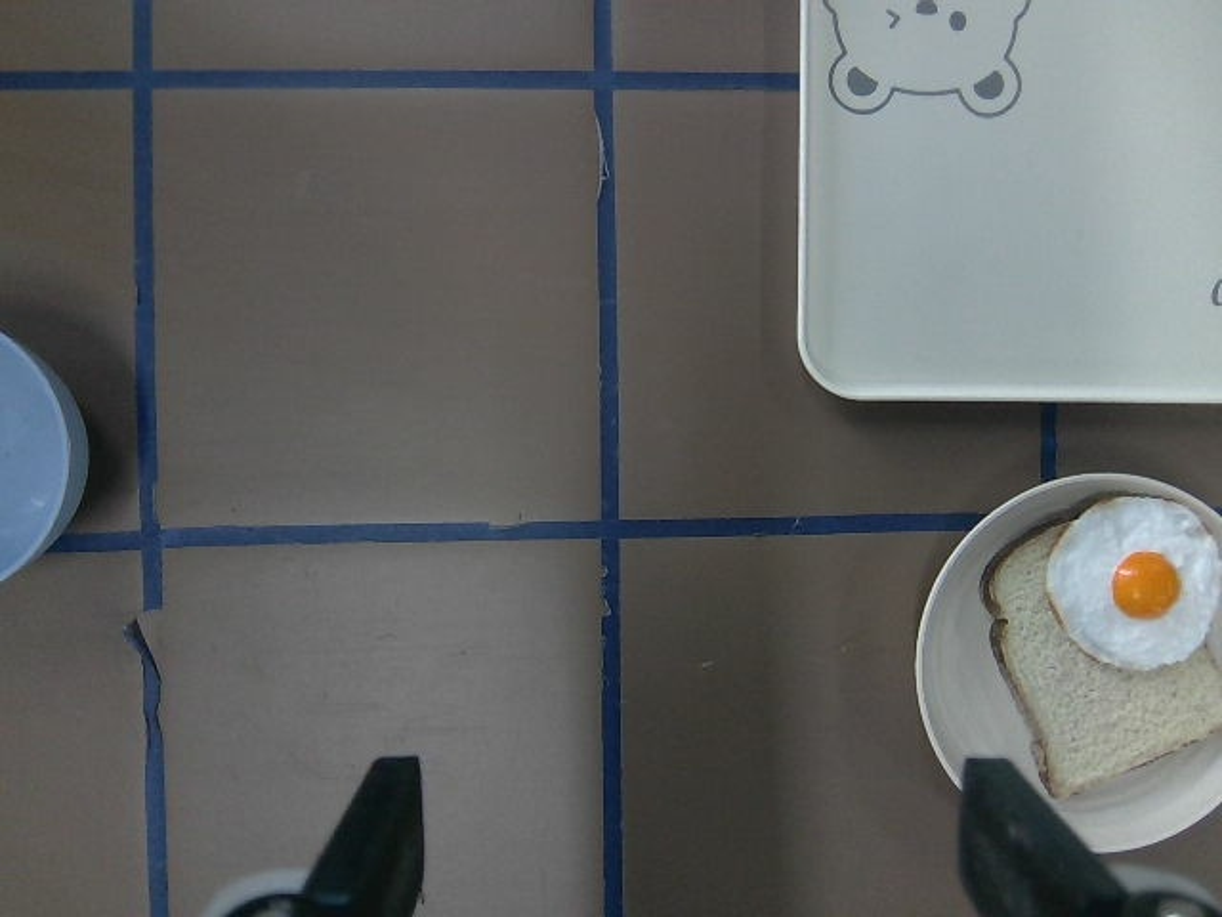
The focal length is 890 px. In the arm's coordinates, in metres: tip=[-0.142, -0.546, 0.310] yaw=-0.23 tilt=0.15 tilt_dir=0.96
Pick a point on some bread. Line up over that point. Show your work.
Bread: at (1100, 721)
Going straight down, the gripper lands at: (613, 585)
Offset right in the image ≈ 0.256 m
Offset up in the image ≈ -0.076 m
Image right, in the arm's axes = (cos(yaw), sin(yaw)) = (cos(-0.23), sin(-0.23)) = (0.974, -0.228)
Image up, in the arm's axes = (-sin(yaw), cos(yaw)) = (0.228, 0.974)
Move = offset right * image right + offset up * image up = 0.256 * (0.974, -0.228) + (-0.076) * (0.228, 0.974) = (0.232, -0.132) m
New position = tip + move = (-0.142, -0.546) + (0.232, -0.132) = (0.090, -0.678) m
Length of the move = sqrt(0.232^2 + (-0.132)^2) = 0.267 m
Lined up before moving (within 0.02 m)? 0.267 >= 0.02, so no
